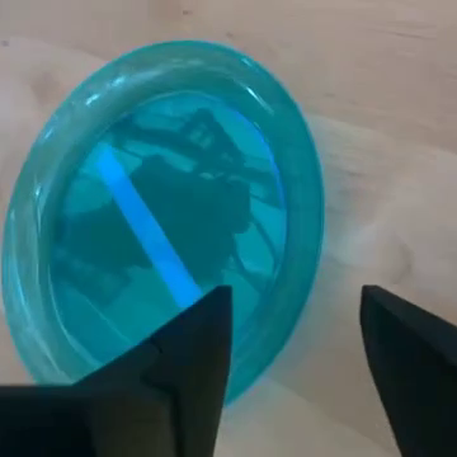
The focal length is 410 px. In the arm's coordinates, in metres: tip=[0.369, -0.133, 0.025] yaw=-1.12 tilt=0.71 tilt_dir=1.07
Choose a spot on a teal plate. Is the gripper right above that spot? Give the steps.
Teal plate: at (168, 205)
Where the gripper would land: (334, 305)
Gap right in the image ≈ -0.070 m
Gap up in the image ≈ 0.043 m
Image right, in the arm's axes = (cos(yaw), sin(yaw)) = (cos(-1.12), sin(-1.12)) = (0.436, -0.900)
Image up, in the arm's axes = (-sin(yaw), cos(yaw)) = (0.900, 0.436)
Move = gap right × image right + gap up × image up = -0.070 × (0.436, -0.900) + 0.043 × (0.900, 0.436) = (0.008, 0.082) m
New position = tip + move = (0.369, -0.133) + (0.008, 0.082) = (0.377, -0.051) m
Distance to move = √(0.008² + 0.082²) = 0.082 m
Lined up (within 0.02 m)? 0.082 ≥ 0.02, so no
